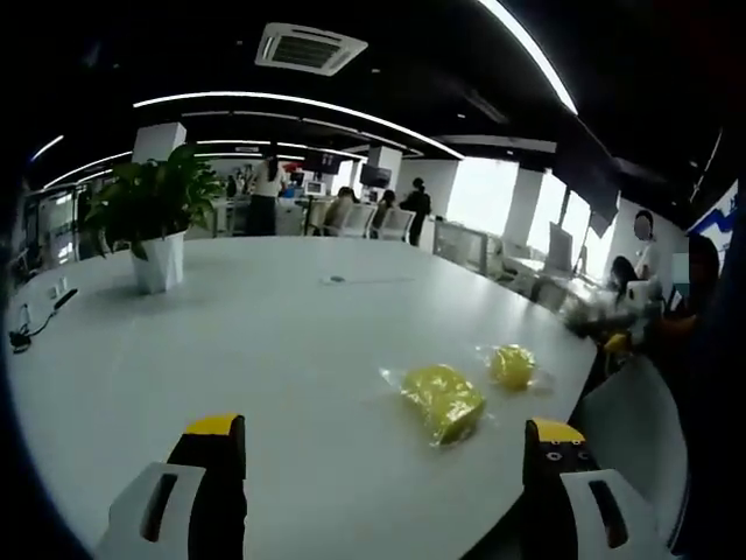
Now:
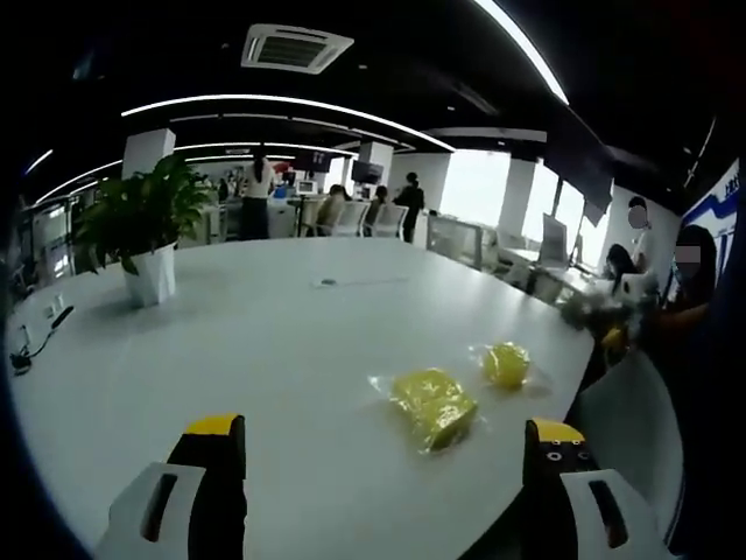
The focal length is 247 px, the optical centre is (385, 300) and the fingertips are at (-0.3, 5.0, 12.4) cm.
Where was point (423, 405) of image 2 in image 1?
[433, 399]
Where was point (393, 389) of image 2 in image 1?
[404, 382]
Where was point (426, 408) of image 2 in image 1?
[435, 402]
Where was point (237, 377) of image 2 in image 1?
[242, 369]
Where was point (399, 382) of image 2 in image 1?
[410, 375]
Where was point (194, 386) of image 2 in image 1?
[198, 376]
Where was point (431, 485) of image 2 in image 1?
[440, 479]
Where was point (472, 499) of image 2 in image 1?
[479, 495]
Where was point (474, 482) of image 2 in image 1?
[482, 477]
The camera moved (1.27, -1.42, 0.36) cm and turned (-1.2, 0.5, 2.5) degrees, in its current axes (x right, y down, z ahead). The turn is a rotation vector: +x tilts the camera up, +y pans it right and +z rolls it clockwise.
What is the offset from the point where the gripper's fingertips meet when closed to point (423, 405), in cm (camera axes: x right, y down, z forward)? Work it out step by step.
In image 1: (433, 399)
Lens distortion: too large to triangulate
Depth ≈ 25.2 cm
Right of the camera ≈ 4.3 cm
Down from the camera ≈ 11.5 cm
Offset = (right, down, depth) - fingertips = (4.3, 11.5, 25.2) - (-0.3, 5.0, 12.4) = (4.6, 6.5, 12.8) cm
Between the fingers? no
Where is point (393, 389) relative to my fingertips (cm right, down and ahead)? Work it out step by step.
In image 1: (404, 382)
Lens distortion: small
Corrected for the turn = (404, 382) rotated by (1.2, -0.5, -2.5) degrees = (405, 375)
Parallax in y = 375 - 389 = -14 px
Pixels from centre = 375 - 300 = 75 px
Depth = (focal length * move down - pixels from centre * move ahead) / parallax = (247 * (-1.42) - 75 * 0.36) / (-14) = (-350.74 - 27) / (-14) = -377.74 / (-14) = 27.0 cm
Right of the camera ≈ 1.0 cm
Down from the camera ≈ 10.1 cm
Offset = (right, down, depth) - fingertips = (1.0, 10.1, 27.0) - (-0.3, 5.0, 12.4) = (1.3, 5.1, 14.6) cm
Between the fingers? no
